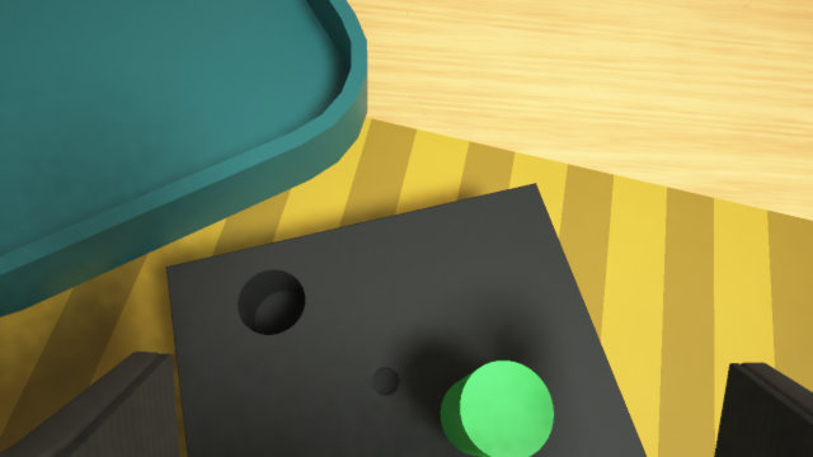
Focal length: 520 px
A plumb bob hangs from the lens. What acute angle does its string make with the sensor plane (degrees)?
~68°

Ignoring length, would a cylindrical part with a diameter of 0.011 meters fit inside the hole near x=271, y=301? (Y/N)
Y

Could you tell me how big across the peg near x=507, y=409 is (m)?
~0.022 meters

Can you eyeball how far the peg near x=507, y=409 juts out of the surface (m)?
~0.036 meters

